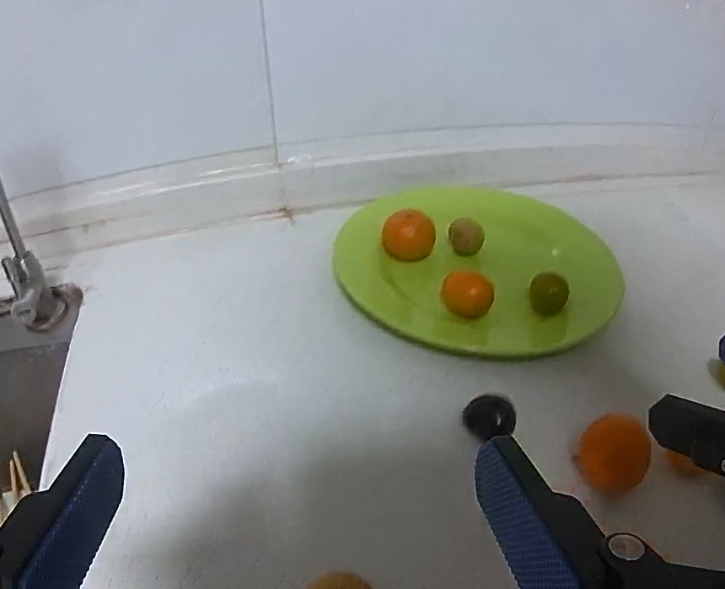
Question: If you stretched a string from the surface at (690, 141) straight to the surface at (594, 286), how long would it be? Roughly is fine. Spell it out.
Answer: Thirty-nine centimetres

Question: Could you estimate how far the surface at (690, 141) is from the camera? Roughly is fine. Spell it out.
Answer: Fifty-six centimetres

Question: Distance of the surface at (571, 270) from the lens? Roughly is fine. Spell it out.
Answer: Thirty-eight centimetres

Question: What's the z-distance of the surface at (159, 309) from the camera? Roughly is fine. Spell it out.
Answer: Thirty-six centimetres

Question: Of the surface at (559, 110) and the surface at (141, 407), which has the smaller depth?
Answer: The surface at (141, 407)

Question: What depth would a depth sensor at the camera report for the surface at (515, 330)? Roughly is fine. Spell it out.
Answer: Thirty-two centimetres

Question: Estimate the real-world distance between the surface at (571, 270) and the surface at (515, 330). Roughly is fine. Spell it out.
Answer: Ten centimetres

